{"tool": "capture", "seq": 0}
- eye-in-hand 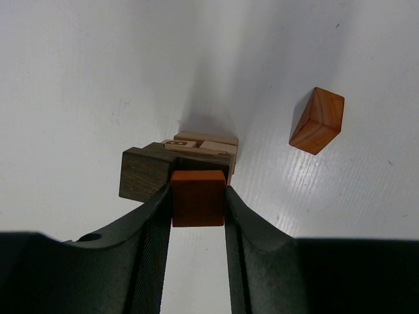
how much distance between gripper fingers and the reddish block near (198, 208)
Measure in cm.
~1.3 centimeters.
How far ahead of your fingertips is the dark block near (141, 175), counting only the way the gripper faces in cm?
~0.7 centimeters.
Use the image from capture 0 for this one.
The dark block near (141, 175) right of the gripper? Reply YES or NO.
NO.
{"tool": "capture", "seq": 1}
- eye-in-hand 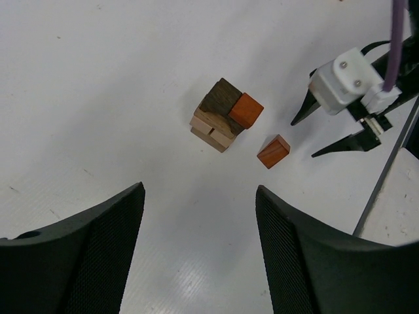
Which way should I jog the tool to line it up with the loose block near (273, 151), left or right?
Right.
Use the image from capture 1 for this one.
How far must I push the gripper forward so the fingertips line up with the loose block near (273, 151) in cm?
~18.2 centimeters.
